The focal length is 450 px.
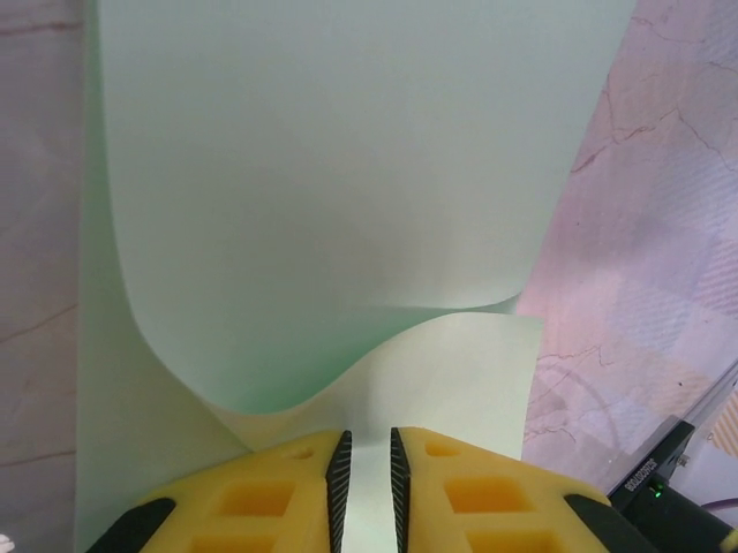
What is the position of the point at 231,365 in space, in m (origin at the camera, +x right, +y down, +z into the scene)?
(-0.020, 0.013, 0.068)

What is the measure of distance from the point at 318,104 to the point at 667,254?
17.7cm

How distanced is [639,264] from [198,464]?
0.530 feet

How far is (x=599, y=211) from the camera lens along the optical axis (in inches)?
4.96

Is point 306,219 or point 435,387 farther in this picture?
point 435,387

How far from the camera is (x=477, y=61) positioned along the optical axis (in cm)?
7.5

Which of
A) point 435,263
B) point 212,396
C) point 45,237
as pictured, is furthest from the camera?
point 435,263

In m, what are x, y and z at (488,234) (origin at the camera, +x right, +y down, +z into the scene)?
(0.027, -0.009, 0.096)

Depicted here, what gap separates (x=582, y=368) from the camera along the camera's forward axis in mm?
169

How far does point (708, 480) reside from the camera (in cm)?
57.1

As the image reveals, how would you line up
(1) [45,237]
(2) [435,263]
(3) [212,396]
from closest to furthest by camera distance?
(1) [45,237] → (3) [212,396] → (2) [435,263]

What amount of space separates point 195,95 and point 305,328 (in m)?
0.039

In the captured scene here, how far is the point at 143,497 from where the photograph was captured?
0.217ft

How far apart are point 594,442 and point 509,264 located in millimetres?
169

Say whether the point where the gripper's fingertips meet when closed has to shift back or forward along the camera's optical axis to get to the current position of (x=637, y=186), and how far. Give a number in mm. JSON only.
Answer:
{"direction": "forward", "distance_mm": 43}

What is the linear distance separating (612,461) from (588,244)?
0.679ft

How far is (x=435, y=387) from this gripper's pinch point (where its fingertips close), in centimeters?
2.3

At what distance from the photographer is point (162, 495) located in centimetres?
6.5

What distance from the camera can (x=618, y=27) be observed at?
0.318 ft

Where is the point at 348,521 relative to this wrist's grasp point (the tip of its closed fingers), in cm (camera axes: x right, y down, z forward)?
(-0.4, 2.2, 1.3)

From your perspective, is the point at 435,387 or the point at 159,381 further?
the point at 435,387

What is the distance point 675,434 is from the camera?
376 mm

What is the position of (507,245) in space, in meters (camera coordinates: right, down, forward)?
(0.033, -0.007, 0.103)

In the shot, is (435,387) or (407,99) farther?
(435,387)

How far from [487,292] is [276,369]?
5.5 centimetres

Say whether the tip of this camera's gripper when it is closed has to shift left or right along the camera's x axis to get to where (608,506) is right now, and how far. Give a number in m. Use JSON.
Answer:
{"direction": "right", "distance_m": 0.033}

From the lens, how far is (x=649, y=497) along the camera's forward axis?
1.078 feet
